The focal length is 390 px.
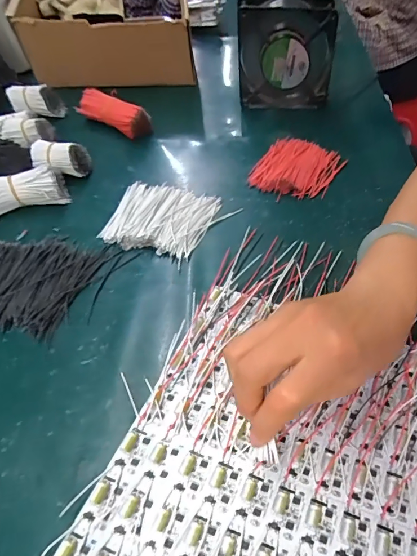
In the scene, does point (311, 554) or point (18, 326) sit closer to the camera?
point (311, 554)

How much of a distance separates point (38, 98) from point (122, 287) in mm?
304

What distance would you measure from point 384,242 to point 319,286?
0.08 metres

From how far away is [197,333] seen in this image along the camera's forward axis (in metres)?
0.33

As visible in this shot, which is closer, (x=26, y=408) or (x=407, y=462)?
(x=407, y=462)

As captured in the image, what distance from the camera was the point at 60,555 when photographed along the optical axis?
232 mm

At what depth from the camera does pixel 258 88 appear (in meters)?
0.54

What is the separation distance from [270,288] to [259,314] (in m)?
0.03

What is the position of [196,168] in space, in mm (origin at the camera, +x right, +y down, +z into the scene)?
(-7, -125, 476)

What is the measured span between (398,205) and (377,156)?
172 mm

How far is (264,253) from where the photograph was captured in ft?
1.24

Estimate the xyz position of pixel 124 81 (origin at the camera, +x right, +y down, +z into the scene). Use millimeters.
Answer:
(-108, -270, 600)

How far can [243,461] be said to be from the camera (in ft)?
0.85

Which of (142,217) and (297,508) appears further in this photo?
(142,217)

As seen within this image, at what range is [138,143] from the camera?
1.674 feet

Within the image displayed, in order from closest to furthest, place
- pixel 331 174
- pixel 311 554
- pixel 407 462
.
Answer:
pixel 311 554
pixel 407 462
pixel 331 174

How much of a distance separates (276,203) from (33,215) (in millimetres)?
253

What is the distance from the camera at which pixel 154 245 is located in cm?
39.8

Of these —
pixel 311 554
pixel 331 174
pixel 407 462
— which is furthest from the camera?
pixel 331 174

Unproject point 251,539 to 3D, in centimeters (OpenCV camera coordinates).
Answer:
(2.8, 16.5, 22.7)

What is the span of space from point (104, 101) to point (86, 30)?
0.291 ft

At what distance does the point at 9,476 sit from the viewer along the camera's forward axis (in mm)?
273

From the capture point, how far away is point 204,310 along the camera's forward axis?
34.6 cm
